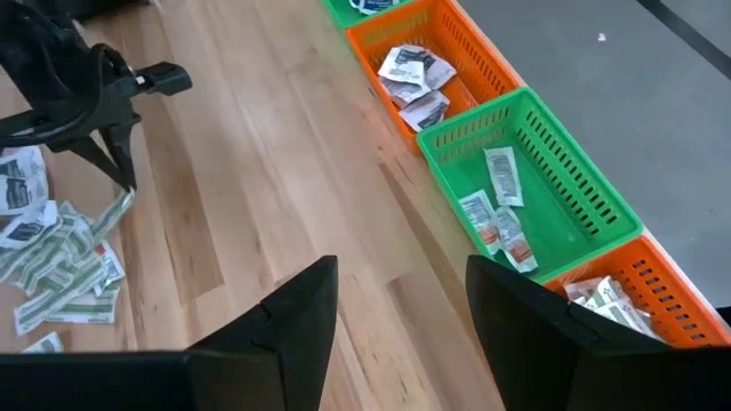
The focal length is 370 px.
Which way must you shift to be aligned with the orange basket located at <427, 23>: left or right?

I'd say right.

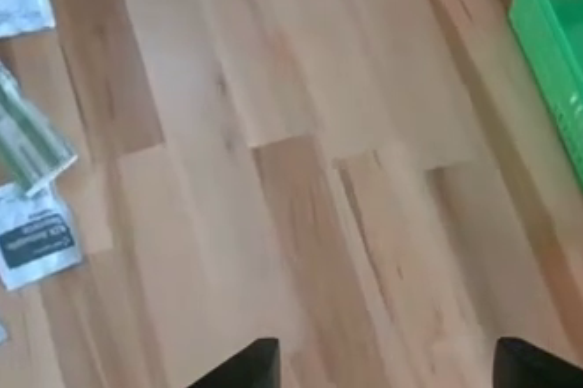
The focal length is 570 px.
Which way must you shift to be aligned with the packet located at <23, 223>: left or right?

I'd say left.

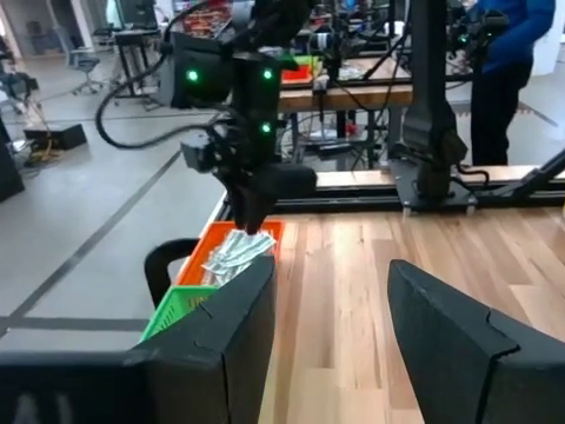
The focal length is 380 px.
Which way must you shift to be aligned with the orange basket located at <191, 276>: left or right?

I'd say left.

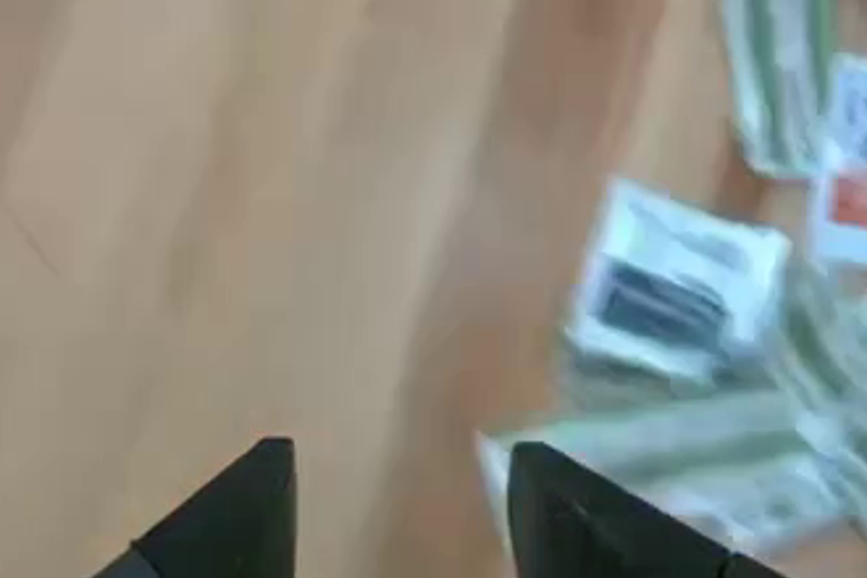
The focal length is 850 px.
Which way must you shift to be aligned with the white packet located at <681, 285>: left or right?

I'd say right.

